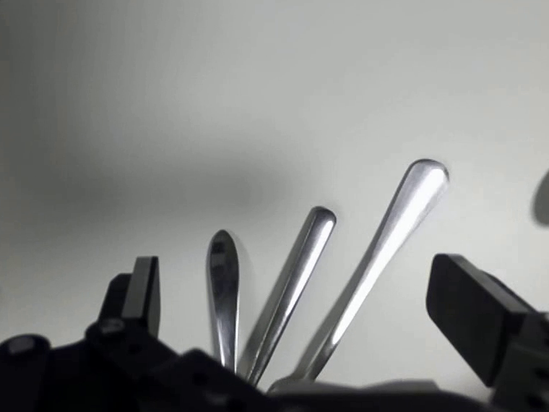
distance from the surface at (485,148) to the surface at (40,113) is roughly nine inches
The straight-line distance between the surface at (267,94) and the surface at (526,2) is five inches.
The surface at (525,403) lies at roughly four inches from the camera.
The surface at (40,113) has a depth from the camera of ten inches.
The surface at (277,217) and the surface at (547,220) sit about five inches from each other.
The surface at (277,217) lies at roughly eleven inches from the camera.
The camera is separated from the surface at (547,220) by eleven inches.
As far as I can tell, the surface at (267,94) is ten inches from the camera.
